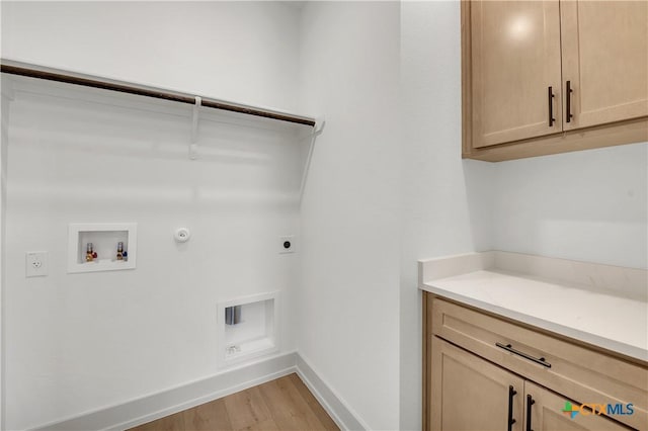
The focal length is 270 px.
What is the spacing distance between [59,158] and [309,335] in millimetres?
1754

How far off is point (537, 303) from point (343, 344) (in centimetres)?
97

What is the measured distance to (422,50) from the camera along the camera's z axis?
1.19m

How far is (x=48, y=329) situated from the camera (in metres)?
1.35

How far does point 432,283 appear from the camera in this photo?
1.17 metres

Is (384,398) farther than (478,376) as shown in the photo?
Yes

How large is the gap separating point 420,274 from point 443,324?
0.22 m

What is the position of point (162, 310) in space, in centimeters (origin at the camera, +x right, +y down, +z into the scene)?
(-96, 56, 161)

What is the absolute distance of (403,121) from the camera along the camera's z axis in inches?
44.9

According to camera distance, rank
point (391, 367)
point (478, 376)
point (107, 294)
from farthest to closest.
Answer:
point (107, 294), point (391, 367), point (478, 376)

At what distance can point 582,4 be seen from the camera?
0.97 meters

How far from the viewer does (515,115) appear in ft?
3.80

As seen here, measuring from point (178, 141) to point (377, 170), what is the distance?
3.97ft

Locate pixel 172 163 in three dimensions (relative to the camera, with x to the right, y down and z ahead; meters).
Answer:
(-0.91, -0.31, 1.62)

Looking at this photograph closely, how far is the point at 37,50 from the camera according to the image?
1.32 metres

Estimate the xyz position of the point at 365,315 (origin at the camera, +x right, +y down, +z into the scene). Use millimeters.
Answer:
(208, 506, 1370)

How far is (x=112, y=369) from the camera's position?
58.5 inches

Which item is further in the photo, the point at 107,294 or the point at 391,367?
the point at 107,294

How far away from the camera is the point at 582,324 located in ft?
2.59

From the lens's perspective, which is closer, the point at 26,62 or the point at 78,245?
the point at 26,62

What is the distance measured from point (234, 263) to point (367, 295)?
95cm

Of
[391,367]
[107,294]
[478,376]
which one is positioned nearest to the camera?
[478,376]

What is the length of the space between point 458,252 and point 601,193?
62cm
